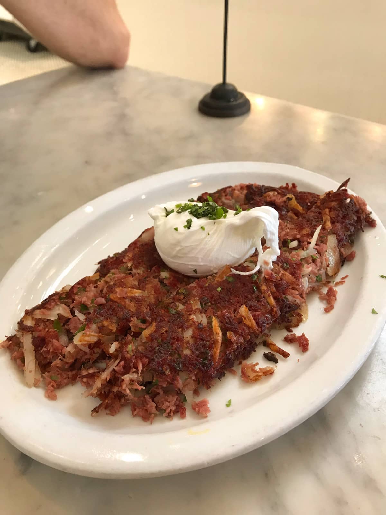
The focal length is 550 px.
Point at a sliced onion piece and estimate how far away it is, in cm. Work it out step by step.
Location: (29, 359)
Edge pixels: (27, 332), (30, 387)
Size in the image = √((30 − 27)² + (387 − 332)²) = 55 px
Actual size ≈ 2.7 cm
Distance from the camera = focal length × actual size ÷ size in the image = 550 × 2.7 ÷ 55 = 27.0 cm
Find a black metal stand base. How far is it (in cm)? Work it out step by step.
Location: (224, 102)
Edge pixels: (199, 102), (249, 101)
Size in the image = √((249 − 199)² + (102 − 101)²) = 50 px
Actual size ≈ 5.0 cm
Distance from the camera = focal length × actual size ÷ size in the image = 550 × 5.0 ÷ 50 = 55.0 cm
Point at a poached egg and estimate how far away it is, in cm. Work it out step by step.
Location: (213, 238)
Edge pixels: (155, 236), (277, 240)
Size in the image = √((277 − 155)² + (240 − 236)²) = 122 px
Actual size ≈ 6.7 cm
Distance from the camera = focal length × actual size ÷ size in the image = 550 × 6.7 ÷ 122 = 30.2 cm
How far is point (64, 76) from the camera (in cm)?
67.7
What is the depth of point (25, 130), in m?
0.548
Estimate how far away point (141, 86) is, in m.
0.643
